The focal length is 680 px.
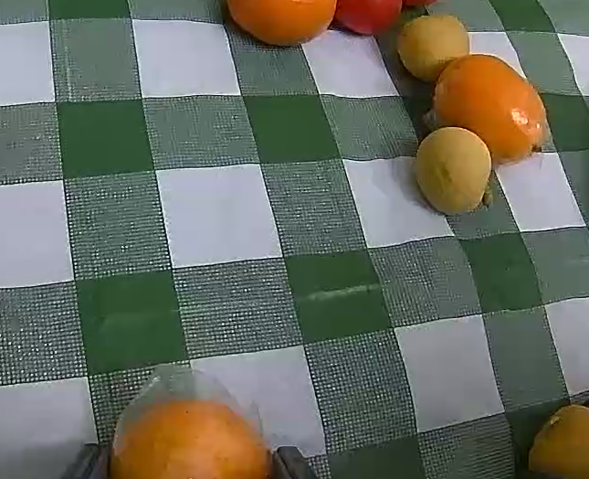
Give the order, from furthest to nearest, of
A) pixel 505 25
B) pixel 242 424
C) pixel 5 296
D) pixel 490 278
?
1. pixel 505 25
2. pixel 490 278
3. pixel 5 296
4. pixel 242 424

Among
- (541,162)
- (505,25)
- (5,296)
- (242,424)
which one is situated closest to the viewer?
(242,424)

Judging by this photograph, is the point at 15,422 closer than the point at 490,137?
Yes

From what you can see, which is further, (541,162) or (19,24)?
(541,162)

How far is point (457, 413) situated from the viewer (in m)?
0.198

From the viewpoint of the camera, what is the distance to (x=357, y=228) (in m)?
0.216

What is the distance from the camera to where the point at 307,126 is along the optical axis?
22.8cm

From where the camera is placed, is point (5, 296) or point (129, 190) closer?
point (5, 296)

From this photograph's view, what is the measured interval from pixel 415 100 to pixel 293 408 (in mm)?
125

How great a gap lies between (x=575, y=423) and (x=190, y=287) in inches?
4.83

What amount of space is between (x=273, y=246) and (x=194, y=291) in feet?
0.095

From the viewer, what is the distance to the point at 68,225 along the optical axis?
18.8 cm

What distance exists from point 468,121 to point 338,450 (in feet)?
0.381

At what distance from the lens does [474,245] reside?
0.226 m

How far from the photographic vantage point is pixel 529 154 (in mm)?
252

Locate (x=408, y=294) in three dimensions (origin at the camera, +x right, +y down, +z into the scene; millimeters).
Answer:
(36, 17, 210)

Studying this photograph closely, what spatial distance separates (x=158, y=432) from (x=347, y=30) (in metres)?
0.176

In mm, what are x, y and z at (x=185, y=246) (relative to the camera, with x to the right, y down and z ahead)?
(-32, 2, 196)

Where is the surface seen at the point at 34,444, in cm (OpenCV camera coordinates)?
(-6.6, 5.2, 15.9)

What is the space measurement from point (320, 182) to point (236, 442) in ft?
0.340

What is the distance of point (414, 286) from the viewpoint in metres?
0.212

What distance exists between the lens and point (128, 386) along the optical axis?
0.174 meters

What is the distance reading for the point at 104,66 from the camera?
21.2cm
